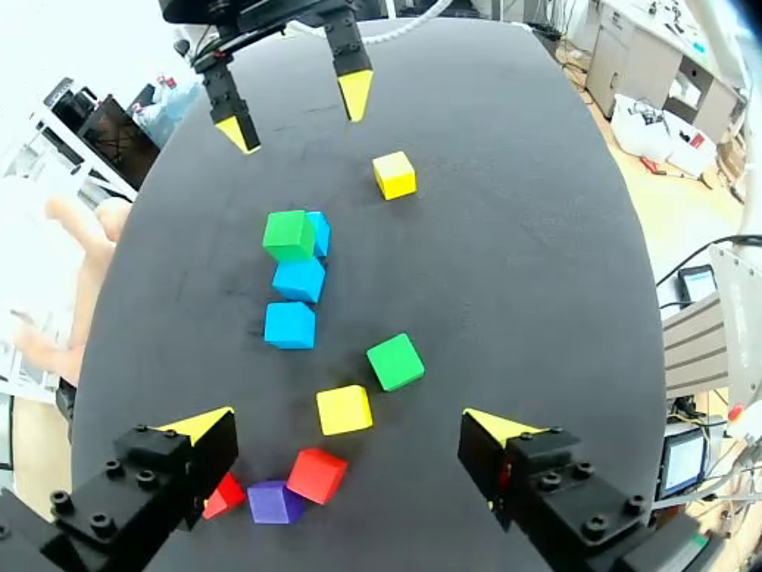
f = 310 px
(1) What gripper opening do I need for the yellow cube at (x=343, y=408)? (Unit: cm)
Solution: I'd say 3.3 centimeters.
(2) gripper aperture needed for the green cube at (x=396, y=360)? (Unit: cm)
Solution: It's about 3.0 centimeters across.
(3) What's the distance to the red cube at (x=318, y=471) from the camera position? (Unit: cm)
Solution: Maybe 18.5 centimeters.
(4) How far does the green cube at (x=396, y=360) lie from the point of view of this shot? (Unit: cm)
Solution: Approximately 20.1 centimeters.
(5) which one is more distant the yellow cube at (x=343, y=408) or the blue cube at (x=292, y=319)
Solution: The blue cube, it's more distant.
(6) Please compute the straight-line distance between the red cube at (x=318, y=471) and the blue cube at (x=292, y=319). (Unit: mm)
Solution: approx 112 millimeters
